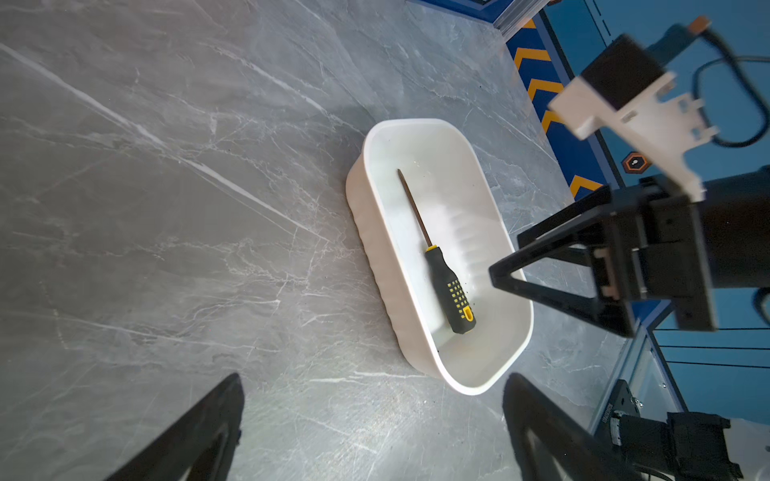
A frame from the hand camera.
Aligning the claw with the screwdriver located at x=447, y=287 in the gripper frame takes 8.1 cm to the right and 9.4 cm down.
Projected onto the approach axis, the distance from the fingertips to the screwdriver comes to 18.2 cm.
